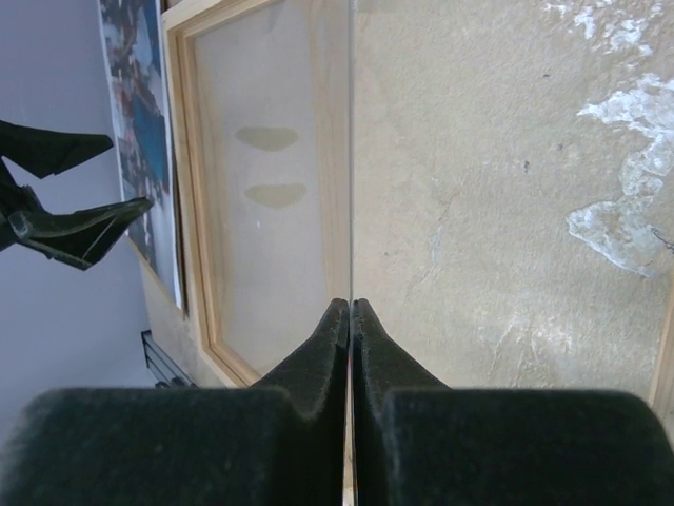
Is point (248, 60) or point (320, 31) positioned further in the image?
point (248, 60)

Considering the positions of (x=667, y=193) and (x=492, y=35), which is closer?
(x=667, y=193)

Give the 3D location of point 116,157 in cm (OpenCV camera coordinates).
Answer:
(-35.9, -15.5, 75.9)

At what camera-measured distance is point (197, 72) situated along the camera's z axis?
41.5 cm

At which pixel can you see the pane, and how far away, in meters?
(269, 190), 0.341 meters

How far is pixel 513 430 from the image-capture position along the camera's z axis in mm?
32

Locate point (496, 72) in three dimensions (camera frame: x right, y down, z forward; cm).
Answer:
(6.1, -6.8, 17.1)

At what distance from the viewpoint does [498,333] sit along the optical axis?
190mm

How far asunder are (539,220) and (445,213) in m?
0.05

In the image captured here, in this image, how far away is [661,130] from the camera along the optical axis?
130mm

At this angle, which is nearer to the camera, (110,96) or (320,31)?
(320,31)

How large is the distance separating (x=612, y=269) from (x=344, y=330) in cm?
9.8

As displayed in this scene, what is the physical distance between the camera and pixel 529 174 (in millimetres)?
167

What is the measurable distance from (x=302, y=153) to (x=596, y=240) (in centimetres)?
18.9

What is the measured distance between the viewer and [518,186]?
0.562 feet

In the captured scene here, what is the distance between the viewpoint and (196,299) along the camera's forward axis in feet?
1.56

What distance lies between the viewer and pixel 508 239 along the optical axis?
0.587ft

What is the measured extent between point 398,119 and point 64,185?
26.94 inches
